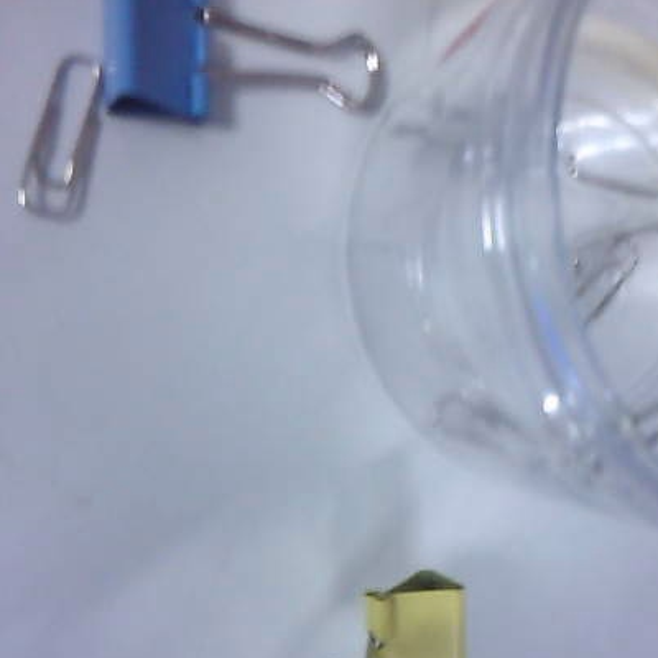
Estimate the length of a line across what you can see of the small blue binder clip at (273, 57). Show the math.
True size ~ 5.0 cm
Edges: (106, 57), (379, 57)
Apparent size = 379 - 106 = 273 px
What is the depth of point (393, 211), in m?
0.145
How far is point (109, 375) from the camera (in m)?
0.126
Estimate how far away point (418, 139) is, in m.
0.146
